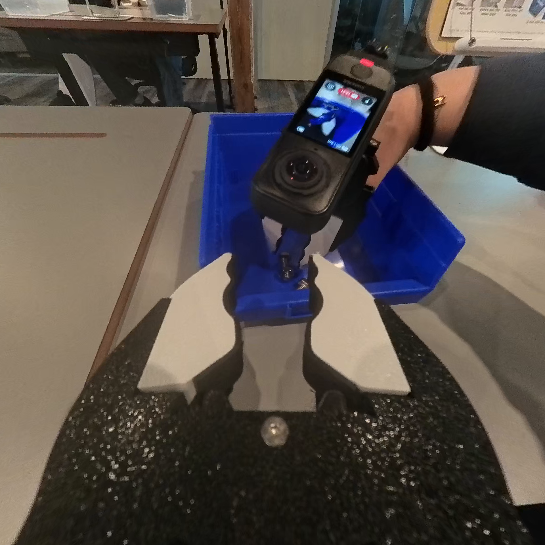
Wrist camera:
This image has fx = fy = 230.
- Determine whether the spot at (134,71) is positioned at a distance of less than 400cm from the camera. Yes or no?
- Yes.
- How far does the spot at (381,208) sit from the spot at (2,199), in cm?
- It comes to 54.1cm.
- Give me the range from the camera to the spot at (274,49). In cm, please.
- Approximately 298.2cm.
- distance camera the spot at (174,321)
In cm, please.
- Around 8.2cm.
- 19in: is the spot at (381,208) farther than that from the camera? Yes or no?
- No.
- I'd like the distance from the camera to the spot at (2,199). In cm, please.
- The camera is 34.2cm from the spot at (2,199).
